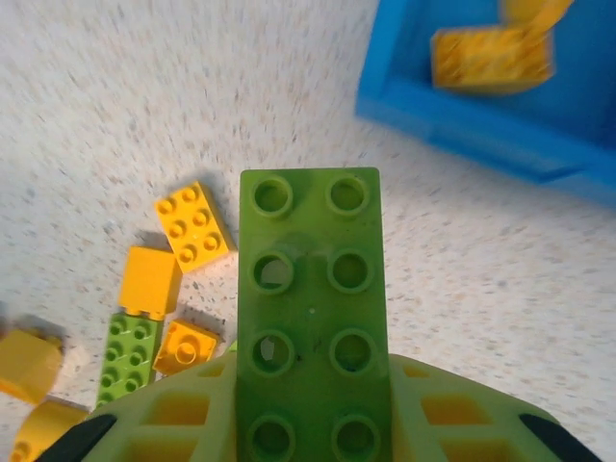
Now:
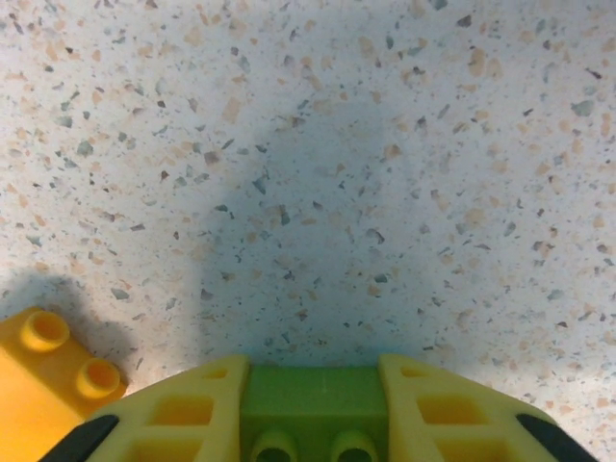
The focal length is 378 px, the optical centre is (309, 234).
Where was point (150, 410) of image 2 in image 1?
on the gripper
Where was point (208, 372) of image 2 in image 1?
on the gripper
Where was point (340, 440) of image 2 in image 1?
moved
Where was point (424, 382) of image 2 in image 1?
on the gripper
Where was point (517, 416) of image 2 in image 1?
on the gripper
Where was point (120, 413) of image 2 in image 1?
on the gripper
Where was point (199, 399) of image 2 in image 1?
on the gripper
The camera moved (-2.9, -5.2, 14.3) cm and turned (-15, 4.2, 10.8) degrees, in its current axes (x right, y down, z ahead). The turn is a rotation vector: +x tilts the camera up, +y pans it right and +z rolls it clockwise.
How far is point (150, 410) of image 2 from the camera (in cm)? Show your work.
Same point in image 1: it moves with the camera, so can't triangulate
Estimated depth ≈ 6.5 cm
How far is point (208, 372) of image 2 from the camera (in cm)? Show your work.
Same point in image 1: it moves with the camera, so can't triangulate
Estimated depth ≈ 7.9 cm
